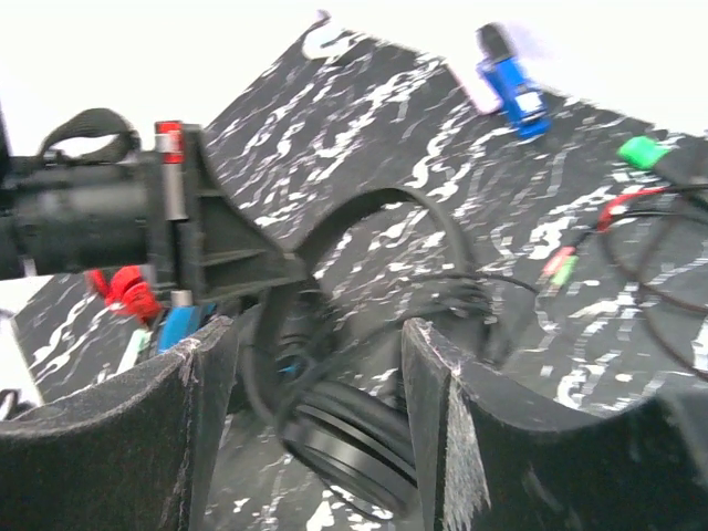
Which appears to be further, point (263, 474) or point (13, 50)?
point (13, 50)

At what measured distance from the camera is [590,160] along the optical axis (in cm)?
51.5

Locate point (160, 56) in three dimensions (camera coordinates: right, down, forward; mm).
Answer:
(-294, -317, 720)

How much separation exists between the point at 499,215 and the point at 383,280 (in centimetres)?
14.3

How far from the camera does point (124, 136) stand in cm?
24.6

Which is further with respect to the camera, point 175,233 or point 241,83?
point 241,83

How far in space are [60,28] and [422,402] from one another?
2.396ft

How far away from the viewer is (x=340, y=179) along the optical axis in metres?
0.625

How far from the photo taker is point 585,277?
0.454 m

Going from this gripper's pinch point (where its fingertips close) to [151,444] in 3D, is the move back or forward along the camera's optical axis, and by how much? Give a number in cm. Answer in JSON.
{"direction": "back", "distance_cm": 6.9}

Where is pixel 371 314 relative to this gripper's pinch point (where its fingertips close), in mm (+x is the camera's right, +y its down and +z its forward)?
(30, 33, 361)

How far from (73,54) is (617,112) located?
27.25 inches

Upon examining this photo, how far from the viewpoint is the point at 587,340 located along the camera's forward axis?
0.424m

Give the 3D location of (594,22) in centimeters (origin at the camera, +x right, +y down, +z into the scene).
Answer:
(25.1, -25.3, 50.5)

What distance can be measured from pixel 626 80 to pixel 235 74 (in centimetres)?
59.1

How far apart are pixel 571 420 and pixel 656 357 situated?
1.321 feet

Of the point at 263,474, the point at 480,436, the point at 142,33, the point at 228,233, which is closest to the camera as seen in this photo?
the point at 480,436

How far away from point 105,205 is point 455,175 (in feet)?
1.368

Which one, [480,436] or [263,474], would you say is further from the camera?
[263,474]

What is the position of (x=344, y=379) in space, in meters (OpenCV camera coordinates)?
(-0.010, 0.115, 0.482)

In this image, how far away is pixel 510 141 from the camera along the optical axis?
0.563 metres

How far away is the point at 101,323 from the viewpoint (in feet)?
2.114

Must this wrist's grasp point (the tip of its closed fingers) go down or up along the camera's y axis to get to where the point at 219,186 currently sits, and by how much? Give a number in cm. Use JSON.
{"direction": "up", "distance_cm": 6.4}

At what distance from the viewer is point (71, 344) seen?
644 mm

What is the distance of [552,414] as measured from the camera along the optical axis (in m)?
0.071

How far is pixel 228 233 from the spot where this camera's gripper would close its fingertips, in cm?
15.3

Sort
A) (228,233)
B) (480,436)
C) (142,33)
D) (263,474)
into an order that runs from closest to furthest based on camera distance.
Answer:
(480,436), (228,233), (263,474), (142,33)
